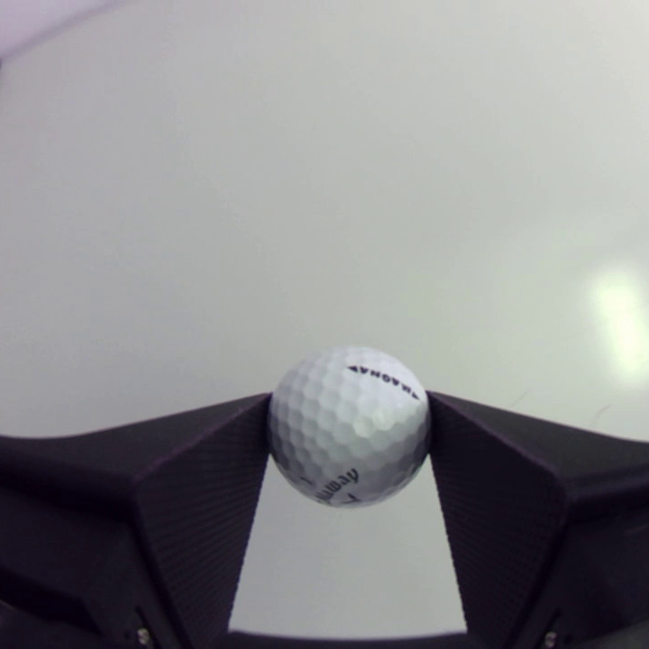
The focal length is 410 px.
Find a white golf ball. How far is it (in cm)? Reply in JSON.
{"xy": [350, 425], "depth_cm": 10.7}
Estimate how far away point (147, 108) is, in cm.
29.6
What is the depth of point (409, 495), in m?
0.216
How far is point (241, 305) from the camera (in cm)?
24.7
